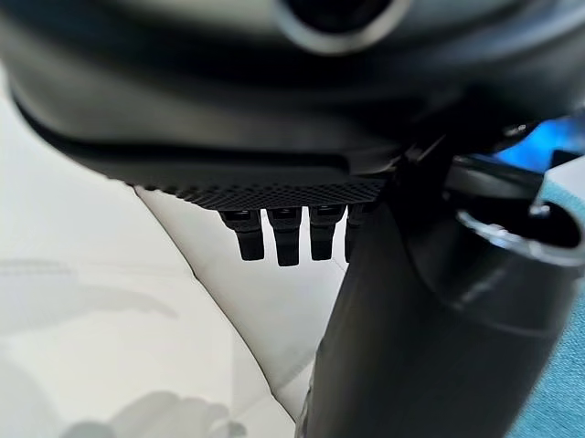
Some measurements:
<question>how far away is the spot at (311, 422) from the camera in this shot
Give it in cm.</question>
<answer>Roughly 9.3 centimeters from the viewpoint.</answer>
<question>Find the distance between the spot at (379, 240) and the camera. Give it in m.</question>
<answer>0.063 meters from the camera.</answer>
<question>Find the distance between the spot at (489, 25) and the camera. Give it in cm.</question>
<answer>The depth is 3.8 centimeters.</answer>
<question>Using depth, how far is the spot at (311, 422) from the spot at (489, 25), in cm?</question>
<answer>Around 11.0 centimeters.</answer>
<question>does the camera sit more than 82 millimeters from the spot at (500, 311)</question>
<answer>No.</answer>
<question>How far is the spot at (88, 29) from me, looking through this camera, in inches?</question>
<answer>1.6 inches.</answer>
